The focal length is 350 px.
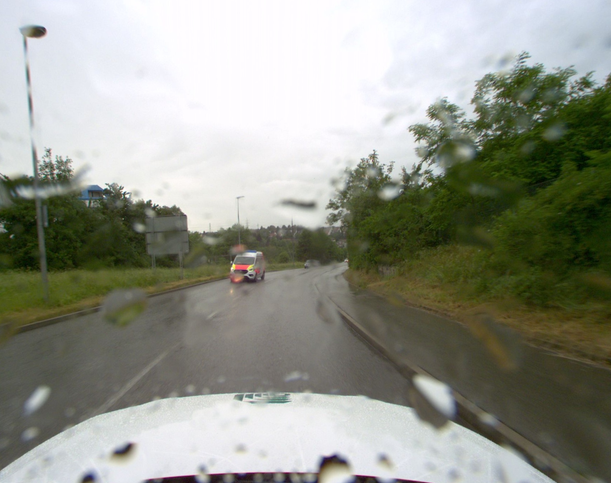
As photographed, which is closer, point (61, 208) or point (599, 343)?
point (599, 343)

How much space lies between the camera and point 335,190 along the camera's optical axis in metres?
39.4

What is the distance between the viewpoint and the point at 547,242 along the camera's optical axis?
25.2 ft

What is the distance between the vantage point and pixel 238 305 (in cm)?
1187

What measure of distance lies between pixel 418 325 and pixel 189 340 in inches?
189

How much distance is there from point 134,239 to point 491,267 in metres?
39.5

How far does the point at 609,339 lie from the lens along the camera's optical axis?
5.33 meters

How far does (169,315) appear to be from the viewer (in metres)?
9.45

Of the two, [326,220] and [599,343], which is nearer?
[599,343]

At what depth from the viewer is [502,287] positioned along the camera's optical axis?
8.62 m

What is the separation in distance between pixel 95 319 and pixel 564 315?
10.2 metres

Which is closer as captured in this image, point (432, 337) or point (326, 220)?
point (432, 337)

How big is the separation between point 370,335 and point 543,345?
2.61 metres

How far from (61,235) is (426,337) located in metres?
31.2

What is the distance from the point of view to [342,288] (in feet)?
60.6

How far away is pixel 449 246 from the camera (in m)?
14.7

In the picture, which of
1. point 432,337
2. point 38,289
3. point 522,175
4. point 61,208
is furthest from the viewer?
point 61,208

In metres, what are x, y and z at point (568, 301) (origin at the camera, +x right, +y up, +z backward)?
(4.59, -1.08, -6.86)

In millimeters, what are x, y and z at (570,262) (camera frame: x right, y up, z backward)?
(5168, -440, -7728)

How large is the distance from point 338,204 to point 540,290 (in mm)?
30763

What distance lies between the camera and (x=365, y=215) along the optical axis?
81.6ft

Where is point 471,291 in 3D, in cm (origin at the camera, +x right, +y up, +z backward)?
(419, -131, -967)

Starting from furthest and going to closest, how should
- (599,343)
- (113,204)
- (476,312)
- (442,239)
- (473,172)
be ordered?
1. (113,204)
2. (442,239)
3. (473,172)
4. (476,312)
5. (599,343)
